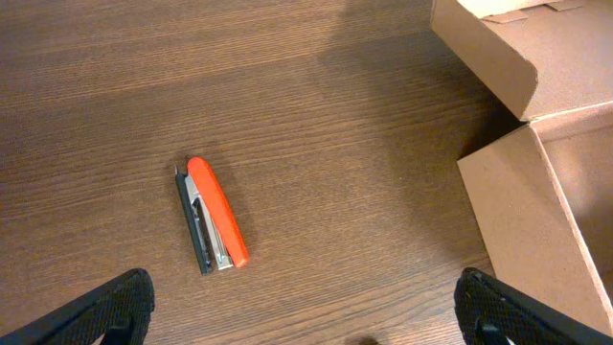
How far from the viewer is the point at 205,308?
0.900 ft

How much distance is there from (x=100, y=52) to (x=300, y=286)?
1.035 ft

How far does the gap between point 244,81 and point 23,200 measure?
239mm

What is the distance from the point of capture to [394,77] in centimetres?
32.0

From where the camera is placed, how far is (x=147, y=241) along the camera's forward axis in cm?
28.6

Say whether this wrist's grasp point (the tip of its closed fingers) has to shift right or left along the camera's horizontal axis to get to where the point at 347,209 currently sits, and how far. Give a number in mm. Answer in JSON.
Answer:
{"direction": "right", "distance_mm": 39}

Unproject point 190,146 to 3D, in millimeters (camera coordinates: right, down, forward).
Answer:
(-114, -27, 304)

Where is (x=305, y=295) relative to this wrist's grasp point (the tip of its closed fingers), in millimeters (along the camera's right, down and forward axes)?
(-1, 75, 182)

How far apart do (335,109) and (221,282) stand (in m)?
0.196

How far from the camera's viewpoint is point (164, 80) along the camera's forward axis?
1.044 ft

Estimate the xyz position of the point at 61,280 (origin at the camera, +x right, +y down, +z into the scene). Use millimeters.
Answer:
(-222, 97, 278)

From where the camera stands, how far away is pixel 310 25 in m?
0.332

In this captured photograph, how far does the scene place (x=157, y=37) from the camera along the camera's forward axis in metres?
0.328

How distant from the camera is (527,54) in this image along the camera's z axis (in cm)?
24.6

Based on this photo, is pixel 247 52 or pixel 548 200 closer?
pixel 548 200

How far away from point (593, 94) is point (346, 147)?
0.186 metres

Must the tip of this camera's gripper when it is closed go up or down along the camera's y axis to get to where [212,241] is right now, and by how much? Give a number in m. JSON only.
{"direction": "down", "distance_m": 0.025}

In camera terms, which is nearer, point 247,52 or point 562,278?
point 562,278

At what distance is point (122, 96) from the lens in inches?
12.39

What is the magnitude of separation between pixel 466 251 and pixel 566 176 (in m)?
0.125

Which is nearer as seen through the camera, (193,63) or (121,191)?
(121,191)

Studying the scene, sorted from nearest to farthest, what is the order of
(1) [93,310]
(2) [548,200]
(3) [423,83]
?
(1) [93,310]
(2) [548,200]
(3) [423,83]

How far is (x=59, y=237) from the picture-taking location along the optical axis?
28.6 centimetres

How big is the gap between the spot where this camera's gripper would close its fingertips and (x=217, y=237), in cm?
19.4

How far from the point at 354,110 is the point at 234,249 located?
0.175 m

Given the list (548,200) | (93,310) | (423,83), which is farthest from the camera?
(423,83)

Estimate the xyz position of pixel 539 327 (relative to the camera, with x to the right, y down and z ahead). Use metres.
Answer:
(0.047, 0.031, 0.063)
